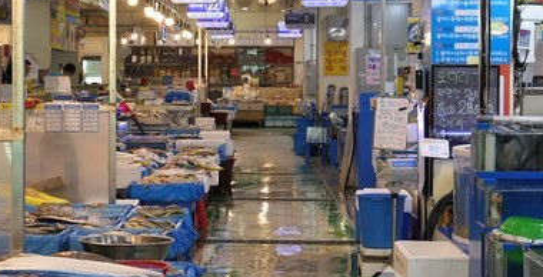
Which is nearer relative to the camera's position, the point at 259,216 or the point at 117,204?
the point at 117,204

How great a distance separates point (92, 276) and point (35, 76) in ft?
55.3

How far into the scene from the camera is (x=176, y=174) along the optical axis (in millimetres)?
10103

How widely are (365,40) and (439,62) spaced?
894 centimetres

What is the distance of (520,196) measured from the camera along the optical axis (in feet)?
21.1

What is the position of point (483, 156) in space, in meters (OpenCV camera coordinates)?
(1.37, 0.12, 6.45)

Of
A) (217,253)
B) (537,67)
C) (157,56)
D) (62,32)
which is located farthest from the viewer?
(157,56)

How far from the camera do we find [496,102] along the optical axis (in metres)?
8.81

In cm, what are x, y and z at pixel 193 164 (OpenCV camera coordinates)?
(-89, 30, 1136)

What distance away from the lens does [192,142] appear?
13.8m

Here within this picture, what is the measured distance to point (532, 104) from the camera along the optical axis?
7.30 meters

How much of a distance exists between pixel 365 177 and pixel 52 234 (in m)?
8.15

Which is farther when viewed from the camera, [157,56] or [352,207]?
[157,56]

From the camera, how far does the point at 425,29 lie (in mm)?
9635

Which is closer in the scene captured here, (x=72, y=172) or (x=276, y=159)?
(x=72, y=172)

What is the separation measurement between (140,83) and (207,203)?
82.0 feet

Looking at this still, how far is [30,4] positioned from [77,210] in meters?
15.7

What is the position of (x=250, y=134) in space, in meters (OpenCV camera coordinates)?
(-0.63, -0.11, 30.37)

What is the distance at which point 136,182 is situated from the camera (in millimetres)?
9575

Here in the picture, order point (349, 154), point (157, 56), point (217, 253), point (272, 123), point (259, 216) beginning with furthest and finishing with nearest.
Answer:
point (157, 56) → point (272, 123) → point (349, 154) → point (259, 216) → point (217, 253)

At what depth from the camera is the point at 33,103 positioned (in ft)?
30.2

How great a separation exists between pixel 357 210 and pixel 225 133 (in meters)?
5.94

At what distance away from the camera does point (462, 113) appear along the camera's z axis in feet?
30.1
